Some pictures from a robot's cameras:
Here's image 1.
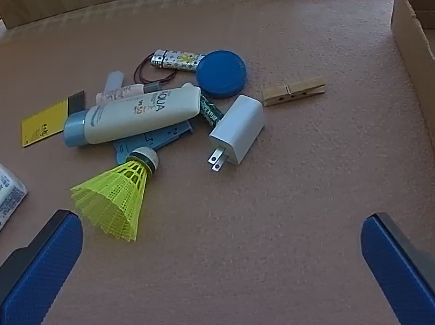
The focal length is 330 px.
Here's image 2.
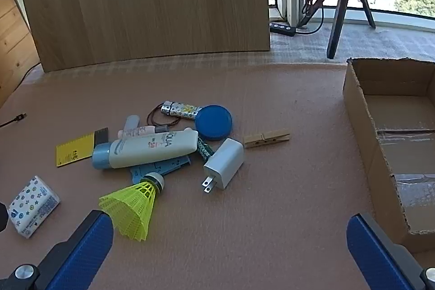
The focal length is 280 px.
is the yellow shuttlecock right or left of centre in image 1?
left
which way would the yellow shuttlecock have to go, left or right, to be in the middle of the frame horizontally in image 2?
right
